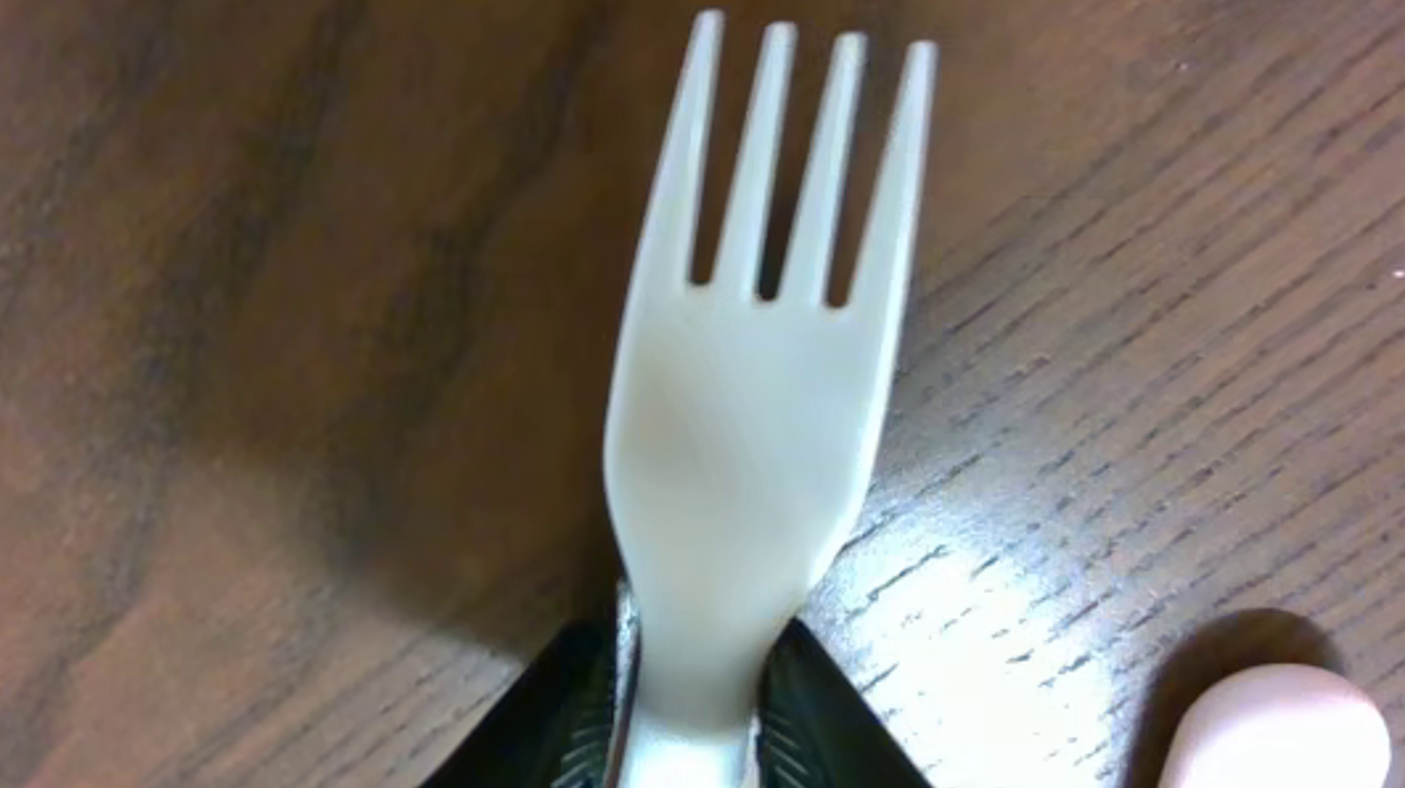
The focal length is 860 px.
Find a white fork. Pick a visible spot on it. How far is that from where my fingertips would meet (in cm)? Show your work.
Where the fingertips would meet: at (678, 687), depth ~ 9.5 cm
White fork: at (750, 379), depth ~ 7.9 cm
Forward = object depth - fingertip depth = 7.9 - 9.5 = -1.6 cm
Right of the fingertips ~ 0.7 cm
Down from the fingertips ~ -3.4 cm
Distance = sqrt(forward**2 + right**2 + down**2) = sqrt((-1.6)**2 + 0.7**2 + (-3.4)**2) = 3.8 cm
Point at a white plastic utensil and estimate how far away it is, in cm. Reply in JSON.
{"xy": [1279, 749], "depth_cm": 9.2}
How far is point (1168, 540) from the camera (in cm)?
9.0
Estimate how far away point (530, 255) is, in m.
0.081
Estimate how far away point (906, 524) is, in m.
0.090
